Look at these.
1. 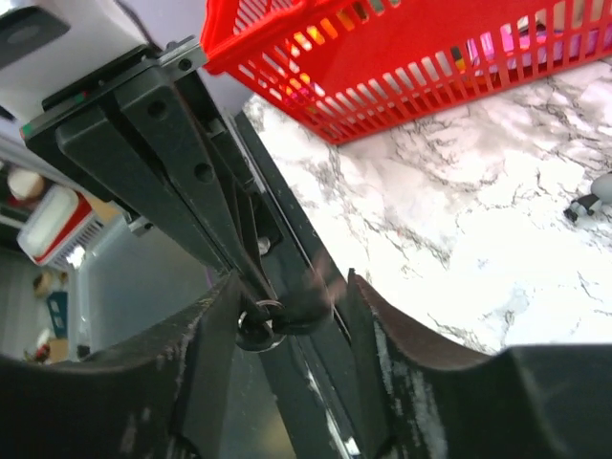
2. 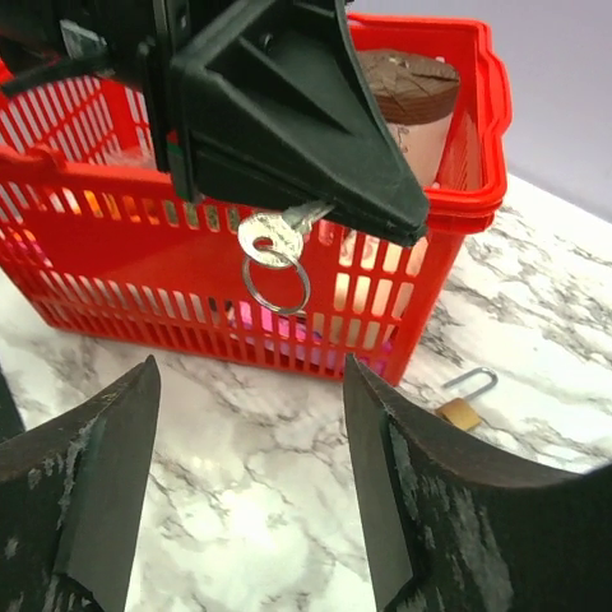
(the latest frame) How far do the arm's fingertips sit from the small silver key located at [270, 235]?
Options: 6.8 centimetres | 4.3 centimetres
4.3 centimetres
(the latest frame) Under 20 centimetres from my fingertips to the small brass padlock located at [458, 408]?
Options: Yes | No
No
